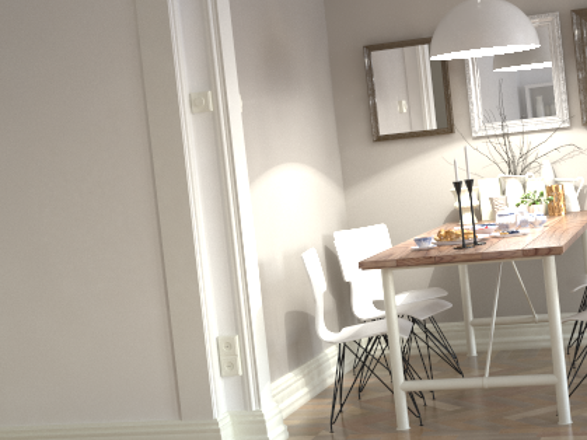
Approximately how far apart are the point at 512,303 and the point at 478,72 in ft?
4.33

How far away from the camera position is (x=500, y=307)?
705cm

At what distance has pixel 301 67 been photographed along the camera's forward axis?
6719 millimetres

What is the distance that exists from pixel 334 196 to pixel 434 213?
59 cm

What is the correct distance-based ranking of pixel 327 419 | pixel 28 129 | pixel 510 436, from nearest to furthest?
pixel 510 436 → pixel 28 129 → pixel 327 419

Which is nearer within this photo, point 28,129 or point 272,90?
point 28,129

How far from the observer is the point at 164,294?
5213mm

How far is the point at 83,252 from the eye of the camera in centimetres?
532

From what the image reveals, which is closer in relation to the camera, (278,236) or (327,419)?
(327,419)

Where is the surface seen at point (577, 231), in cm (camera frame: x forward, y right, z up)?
(555, 128, -5)

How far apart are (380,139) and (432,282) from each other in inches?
34.5

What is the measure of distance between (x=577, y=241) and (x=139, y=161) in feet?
9.24

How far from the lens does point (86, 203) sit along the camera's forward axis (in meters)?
5.29

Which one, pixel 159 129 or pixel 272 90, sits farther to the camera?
pixel 272 90

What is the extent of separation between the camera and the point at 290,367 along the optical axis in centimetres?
613

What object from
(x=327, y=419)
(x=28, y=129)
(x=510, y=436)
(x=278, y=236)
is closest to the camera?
(x=510, y=436)

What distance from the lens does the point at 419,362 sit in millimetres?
6940

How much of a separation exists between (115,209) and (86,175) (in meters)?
0.20

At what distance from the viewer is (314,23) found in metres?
7.02

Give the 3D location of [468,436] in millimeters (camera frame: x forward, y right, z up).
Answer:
(5101, 718, -887)

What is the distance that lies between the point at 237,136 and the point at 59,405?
1400mm

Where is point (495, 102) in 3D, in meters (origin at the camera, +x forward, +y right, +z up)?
(6.96, 1.13, 0.66)

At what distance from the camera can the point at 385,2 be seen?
23.3 feet
